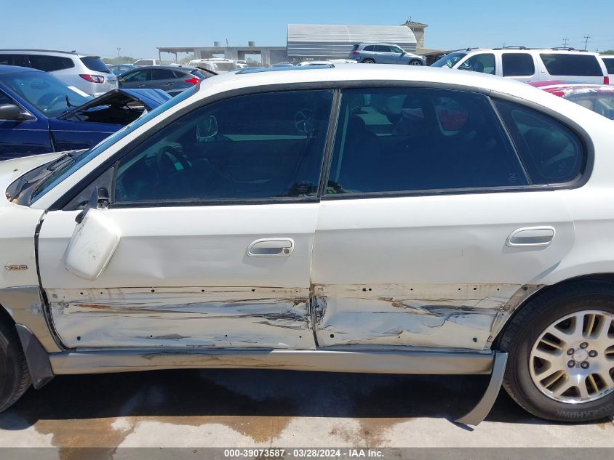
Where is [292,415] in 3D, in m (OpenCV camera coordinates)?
(-0.08, 1.00, 2.72)

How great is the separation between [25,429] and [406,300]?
206cm

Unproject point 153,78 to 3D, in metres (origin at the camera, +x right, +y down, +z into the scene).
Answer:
(-5.49, -5.45, 18.10)

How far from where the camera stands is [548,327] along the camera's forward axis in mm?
2402

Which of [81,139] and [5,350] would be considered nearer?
[5,350]

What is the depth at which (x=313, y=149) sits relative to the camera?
2.41 meters

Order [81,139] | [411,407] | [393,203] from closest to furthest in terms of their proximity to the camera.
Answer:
[393,203] < [411,407] < [81,139]

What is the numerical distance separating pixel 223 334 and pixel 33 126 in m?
3.97

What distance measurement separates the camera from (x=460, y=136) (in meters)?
2.42

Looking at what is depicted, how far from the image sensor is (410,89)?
2.43 meters

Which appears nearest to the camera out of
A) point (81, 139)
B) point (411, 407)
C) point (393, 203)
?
point (393, 203)

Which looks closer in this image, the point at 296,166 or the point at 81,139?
the point at 296,166

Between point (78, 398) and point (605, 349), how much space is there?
2809 mm

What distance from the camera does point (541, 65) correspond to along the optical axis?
12215 mm

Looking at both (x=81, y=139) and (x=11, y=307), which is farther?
(x=81, y=139)

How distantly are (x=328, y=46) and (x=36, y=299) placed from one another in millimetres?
47865

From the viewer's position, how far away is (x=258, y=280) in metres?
2.31

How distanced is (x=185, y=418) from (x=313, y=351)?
2.73 ft

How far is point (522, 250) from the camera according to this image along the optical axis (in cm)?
224

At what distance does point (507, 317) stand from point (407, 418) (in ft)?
2.57

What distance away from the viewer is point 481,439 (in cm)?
253

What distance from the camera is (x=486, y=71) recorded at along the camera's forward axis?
39.8 ft

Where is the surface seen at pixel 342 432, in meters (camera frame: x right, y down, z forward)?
(0.18, 1.04, 2.60)
